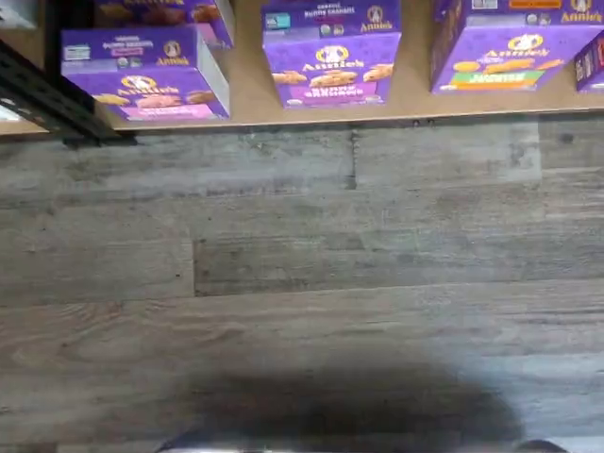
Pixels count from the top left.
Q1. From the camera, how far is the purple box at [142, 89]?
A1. 0.625 m

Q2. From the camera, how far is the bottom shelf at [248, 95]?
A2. 0.772 m

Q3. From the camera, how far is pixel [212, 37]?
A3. 0.735 m

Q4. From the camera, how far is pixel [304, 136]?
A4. 0.836 m

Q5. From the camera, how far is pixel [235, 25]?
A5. 0.778 m

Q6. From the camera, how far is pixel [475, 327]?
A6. 0.792 m

